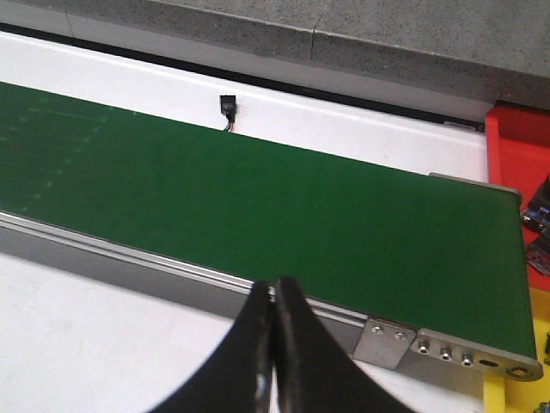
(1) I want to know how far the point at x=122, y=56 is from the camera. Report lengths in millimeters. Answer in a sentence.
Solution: It's 619 mm away.
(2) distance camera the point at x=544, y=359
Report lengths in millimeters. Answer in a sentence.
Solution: I'd say 341 mm.
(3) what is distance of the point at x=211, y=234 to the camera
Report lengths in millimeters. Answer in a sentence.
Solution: The depth is 328 mm.
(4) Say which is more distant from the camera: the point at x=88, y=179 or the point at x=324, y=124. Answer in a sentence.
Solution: The point at x=324, y=124 is more distant.
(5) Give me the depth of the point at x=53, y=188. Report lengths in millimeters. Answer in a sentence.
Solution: The camera is 354 mm from the point at x=53, y=188.
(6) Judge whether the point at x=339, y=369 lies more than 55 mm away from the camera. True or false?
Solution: true
